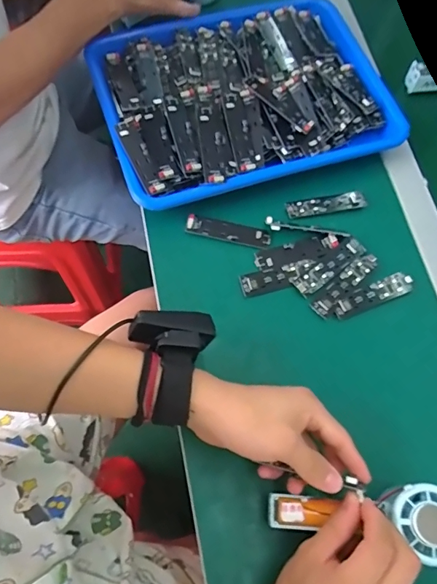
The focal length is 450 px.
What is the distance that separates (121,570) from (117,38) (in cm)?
65.1

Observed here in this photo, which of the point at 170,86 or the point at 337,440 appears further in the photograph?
the point at 170,86

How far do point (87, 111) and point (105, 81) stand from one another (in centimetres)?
33.8

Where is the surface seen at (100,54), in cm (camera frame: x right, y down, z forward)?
(-14.7, -29.4, 56.1)

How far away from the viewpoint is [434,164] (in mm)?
668

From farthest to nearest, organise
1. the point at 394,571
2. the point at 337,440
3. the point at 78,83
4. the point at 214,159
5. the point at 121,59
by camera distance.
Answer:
1. the point at 78,83
2. the point at 121,59
3. the point at 214,159
4. the point at 337,440
5. the point at 394,571

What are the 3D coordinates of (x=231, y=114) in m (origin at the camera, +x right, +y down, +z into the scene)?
(0.014, -0.200, 0.511)

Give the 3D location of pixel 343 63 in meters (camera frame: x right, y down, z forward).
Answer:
(0.156, -0.286, 0.573)

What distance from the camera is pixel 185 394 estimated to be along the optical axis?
341mm

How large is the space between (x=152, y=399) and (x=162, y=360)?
0.032m

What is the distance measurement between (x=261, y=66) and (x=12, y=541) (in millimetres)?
573

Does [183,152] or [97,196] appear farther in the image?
[97,196]

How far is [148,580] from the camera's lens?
0.531 meters

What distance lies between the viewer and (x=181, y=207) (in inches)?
19.14

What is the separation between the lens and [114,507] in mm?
553

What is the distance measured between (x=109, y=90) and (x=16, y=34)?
0.111 meters

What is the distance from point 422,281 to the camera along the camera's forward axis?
0.494m

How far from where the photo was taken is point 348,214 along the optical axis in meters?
0.521

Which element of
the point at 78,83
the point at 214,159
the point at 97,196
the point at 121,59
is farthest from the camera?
the point at 78,83

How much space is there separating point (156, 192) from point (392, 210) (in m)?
0.277

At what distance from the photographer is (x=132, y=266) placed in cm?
108.0

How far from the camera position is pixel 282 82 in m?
0.537

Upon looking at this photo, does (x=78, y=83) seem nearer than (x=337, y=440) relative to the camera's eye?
No
